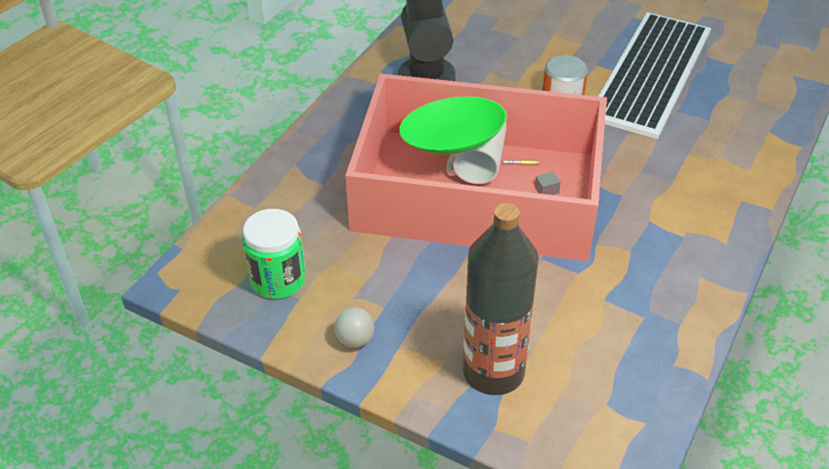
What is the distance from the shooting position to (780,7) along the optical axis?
207.9cm

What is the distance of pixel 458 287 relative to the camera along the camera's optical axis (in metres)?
1.552

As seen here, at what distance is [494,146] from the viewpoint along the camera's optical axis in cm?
165.6

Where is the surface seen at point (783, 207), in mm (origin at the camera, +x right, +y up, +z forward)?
(602, 44, 1670)

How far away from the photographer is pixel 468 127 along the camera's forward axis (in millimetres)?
1673

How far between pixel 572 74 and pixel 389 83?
31.1 cm

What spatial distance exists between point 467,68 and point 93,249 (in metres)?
1.143

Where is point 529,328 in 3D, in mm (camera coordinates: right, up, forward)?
(151, -124, 1350)

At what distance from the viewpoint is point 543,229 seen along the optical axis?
155.7cm

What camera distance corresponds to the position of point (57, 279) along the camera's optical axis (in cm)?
247.9

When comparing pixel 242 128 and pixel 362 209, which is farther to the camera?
pixel 242 128

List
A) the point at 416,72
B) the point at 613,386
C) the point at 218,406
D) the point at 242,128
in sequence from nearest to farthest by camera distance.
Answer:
the point at 613,386
the point at 416,72
the point at 218,406
the point at 242,128

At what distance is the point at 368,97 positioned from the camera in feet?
6.169

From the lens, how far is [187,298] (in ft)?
5.054

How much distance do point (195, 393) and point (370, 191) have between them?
892 millimetres

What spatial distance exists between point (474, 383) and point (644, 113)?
66.6cm

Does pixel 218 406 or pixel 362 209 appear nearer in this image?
pixel 362 209
